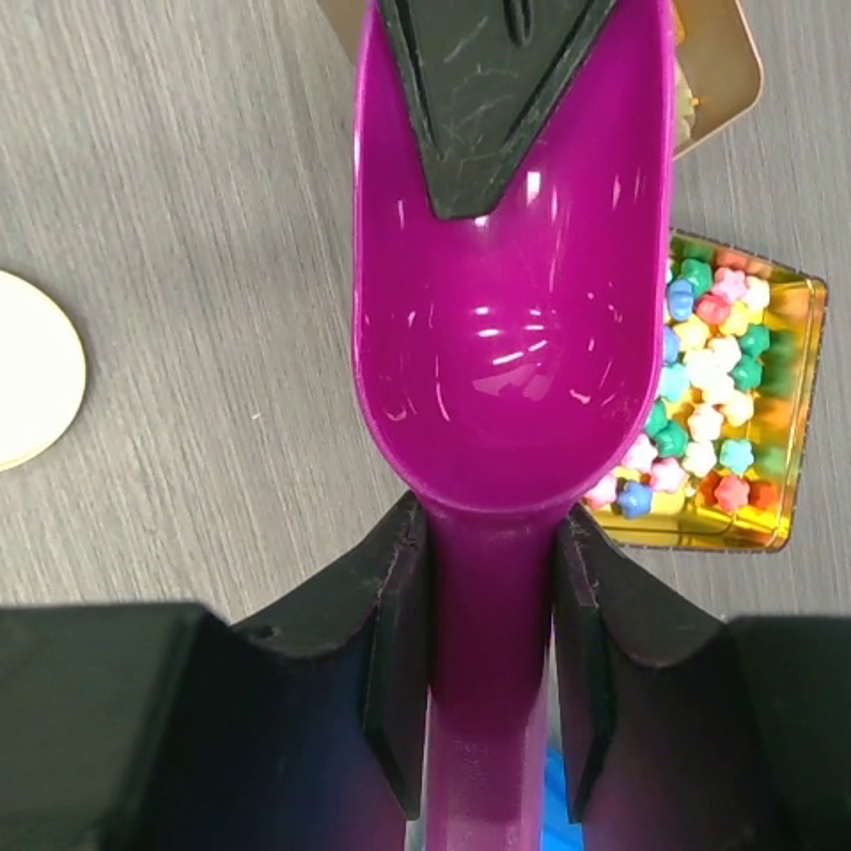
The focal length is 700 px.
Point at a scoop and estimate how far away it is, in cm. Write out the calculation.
Position in the image: (509, 323)
Edges: (368, 423), (641, 426)
Apparent size = sqrt((641 - 368)^2 + (426 - 423)^2) = 273 px
Actual size: about 4.8 cm
Distance = focal length * actual size / apparent size = 700 * 4.8 / 273 = 12.3 cm
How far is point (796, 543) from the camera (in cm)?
49.7
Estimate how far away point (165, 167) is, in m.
0.309
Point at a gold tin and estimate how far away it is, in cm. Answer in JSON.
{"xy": [687, 522], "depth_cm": 44.1}
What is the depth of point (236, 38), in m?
0.315
